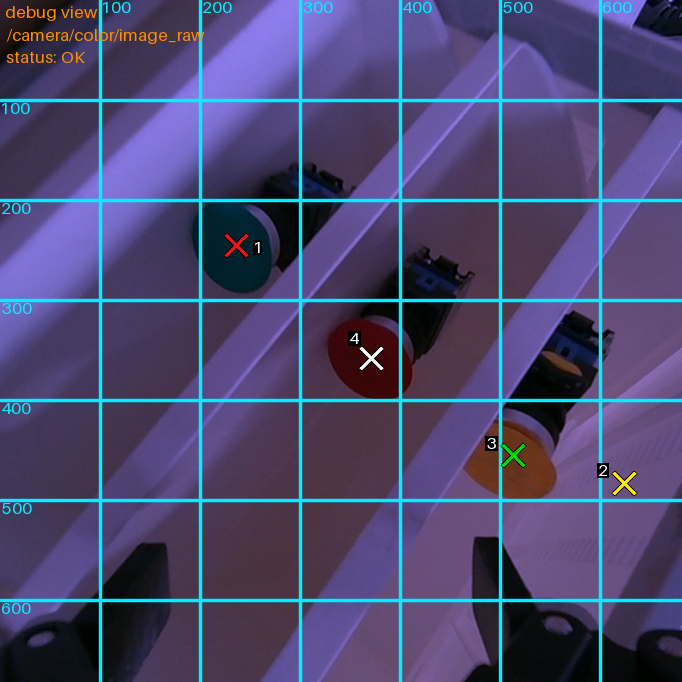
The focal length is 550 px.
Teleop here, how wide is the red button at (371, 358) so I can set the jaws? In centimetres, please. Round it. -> 4
